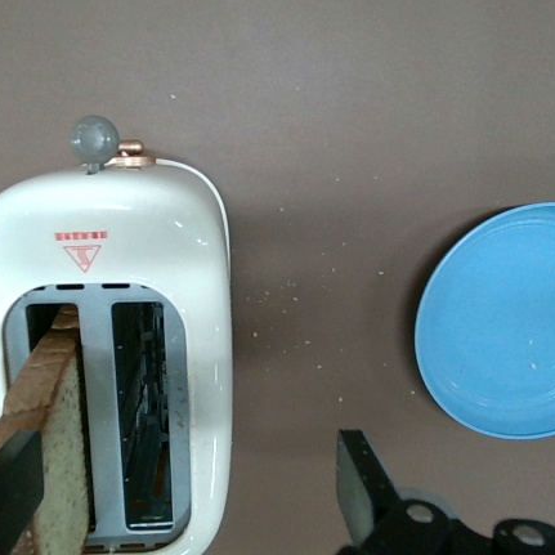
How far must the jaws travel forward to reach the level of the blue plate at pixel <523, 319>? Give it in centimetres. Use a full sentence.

Counting only the direction the gripper points, the blue plate at pixel <523, 319> is ahead of the jaw tips by 24.9 centimetres.

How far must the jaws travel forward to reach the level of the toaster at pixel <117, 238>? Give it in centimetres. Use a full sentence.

Counting only the direction the gripper points, the toaster at pixel <117, 238> is ahead of the jaw tips by 7.2 centimetres.

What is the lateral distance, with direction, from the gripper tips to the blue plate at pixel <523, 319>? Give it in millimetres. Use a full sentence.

The sideways correction needed to align the end effector with the blue plate at pixel <523, 319> is 260 millimetres to the right.

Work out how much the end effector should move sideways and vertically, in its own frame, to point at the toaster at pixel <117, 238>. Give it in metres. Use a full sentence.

Aligning the claw with the toaster at pixel <117, 238> in the gripper's own frame takes 0.038 metres to the left and 0.062 metres up.

